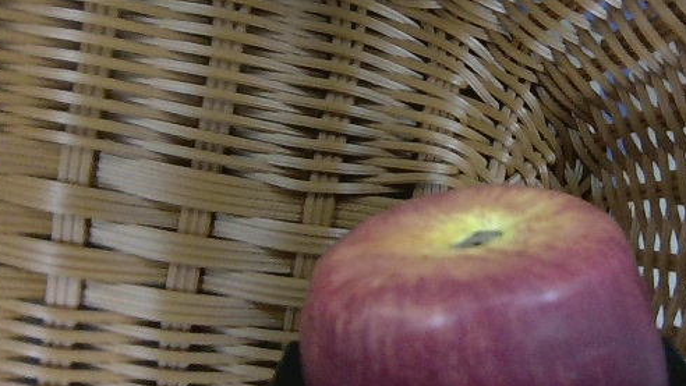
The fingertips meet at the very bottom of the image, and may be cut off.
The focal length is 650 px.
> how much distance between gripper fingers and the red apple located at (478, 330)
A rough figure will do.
2 in
